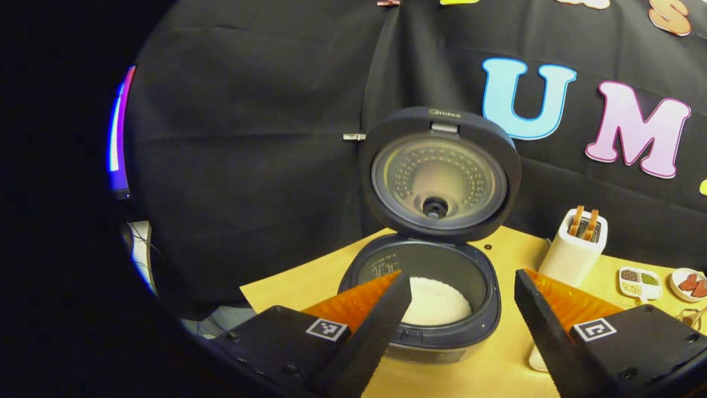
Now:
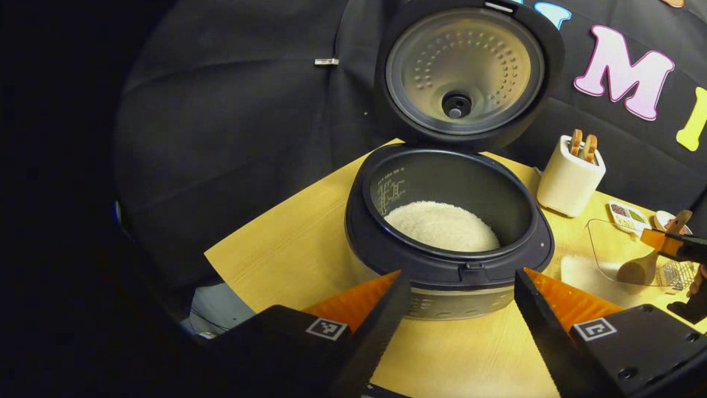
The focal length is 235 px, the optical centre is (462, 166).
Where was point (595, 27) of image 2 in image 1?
[602, 84]
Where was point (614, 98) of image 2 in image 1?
[628, 161]
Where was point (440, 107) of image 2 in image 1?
[421, 210]
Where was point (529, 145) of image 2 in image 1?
[544, 215]
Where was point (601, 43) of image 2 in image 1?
[611, 101]
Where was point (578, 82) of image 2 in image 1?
[590, 150]
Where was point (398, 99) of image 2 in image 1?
[385, 201]
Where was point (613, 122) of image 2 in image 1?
[629, 186]
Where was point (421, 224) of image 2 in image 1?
hidden
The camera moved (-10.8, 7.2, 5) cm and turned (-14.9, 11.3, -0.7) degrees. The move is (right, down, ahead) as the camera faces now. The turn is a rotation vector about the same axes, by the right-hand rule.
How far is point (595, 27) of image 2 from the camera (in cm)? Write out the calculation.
Match in image 1: (602, 84)
Lens distortion: too large to triangulate
Estimated depth ≈ 57.3 cm
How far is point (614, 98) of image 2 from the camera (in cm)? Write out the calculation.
Match in image 1: (628, 161)
Lens distortion: too large to triangulate
Estimated depth ≈ 66.2 cm
